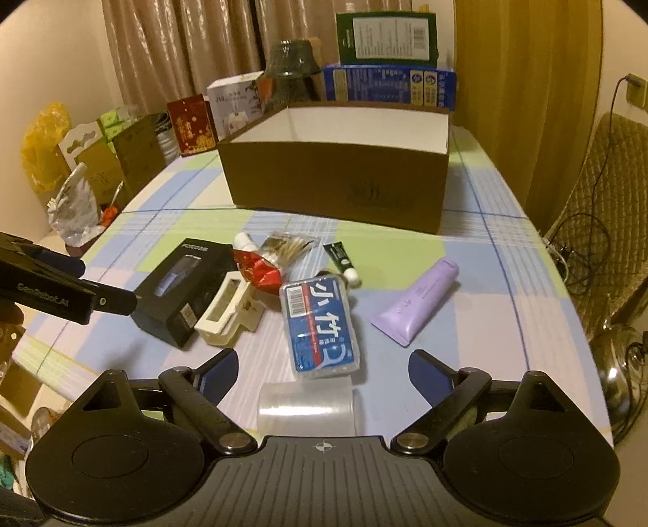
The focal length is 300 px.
Before I go further, how long is the blue label located at (318, 328)?
A: 3.5 cm
B: 1.7 cm
C: 7.4 cm
Answer: C
